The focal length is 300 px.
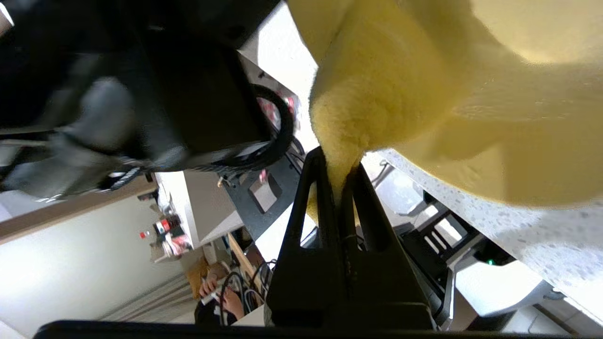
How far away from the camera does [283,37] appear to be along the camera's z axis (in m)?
0.33

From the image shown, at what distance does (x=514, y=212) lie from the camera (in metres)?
0.19

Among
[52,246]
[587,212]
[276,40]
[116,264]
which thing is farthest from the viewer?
[116,264]

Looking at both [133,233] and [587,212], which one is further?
[133,233]

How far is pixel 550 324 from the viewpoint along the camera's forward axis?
931mm

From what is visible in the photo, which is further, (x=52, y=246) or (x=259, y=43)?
(x=52, y=246)

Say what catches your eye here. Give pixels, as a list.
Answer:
- sponge [372,94]

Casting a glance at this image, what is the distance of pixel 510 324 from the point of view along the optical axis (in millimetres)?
987

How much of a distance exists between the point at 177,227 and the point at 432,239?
1334mm

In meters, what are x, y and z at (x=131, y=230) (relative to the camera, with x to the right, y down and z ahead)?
(-1.947, 0.696, 3.430)

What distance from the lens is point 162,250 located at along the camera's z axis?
1.63 metres

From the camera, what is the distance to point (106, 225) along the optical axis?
10.713 feet

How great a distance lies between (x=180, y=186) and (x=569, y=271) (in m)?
1.49

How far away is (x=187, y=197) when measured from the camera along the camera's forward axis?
4.800 ft

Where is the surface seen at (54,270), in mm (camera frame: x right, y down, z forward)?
(-2589, 1056, 3145)

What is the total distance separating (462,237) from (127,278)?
12.948 ft

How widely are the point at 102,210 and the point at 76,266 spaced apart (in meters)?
0.70

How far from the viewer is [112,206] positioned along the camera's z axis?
3.23 meters
